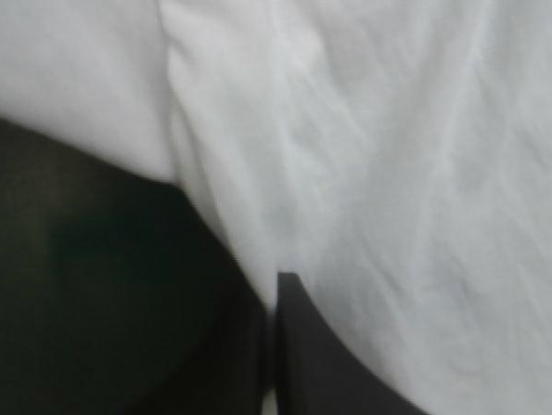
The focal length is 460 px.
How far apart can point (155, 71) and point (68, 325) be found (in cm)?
6.9

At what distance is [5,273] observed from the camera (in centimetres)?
11.4

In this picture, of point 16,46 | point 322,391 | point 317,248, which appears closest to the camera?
point 322,391

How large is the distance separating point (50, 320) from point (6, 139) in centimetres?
4.7

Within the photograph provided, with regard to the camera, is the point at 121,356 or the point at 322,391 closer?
the point at 322,391

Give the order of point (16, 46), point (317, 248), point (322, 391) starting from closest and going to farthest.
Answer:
point (322, 391)
point (16, 46)
point (317, 248)

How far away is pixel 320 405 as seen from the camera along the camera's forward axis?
6.6 cm

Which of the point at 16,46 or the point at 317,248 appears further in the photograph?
the point at 317,248

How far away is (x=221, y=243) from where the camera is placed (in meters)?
0.121

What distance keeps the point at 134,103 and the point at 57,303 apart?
5.4 centimetres

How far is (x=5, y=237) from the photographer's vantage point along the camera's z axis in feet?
0.367

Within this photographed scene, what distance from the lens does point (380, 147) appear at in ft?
0.429

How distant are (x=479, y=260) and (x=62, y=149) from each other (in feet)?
0.393

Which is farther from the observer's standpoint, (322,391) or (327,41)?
(327,41)

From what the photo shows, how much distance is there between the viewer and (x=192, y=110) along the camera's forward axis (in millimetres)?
115

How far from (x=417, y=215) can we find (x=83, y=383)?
104 millimetres

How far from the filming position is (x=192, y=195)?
117mm

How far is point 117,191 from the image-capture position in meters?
0.114

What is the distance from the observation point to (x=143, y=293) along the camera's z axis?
12.0cm

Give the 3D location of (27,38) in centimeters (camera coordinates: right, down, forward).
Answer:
(-5.7, -3.9, 10.4)

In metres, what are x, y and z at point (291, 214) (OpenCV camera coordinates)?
(0.004, 0.002, 0.127)

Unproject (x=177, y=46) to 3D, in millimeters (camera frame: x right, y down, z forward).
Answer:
(-25, -41, 114)
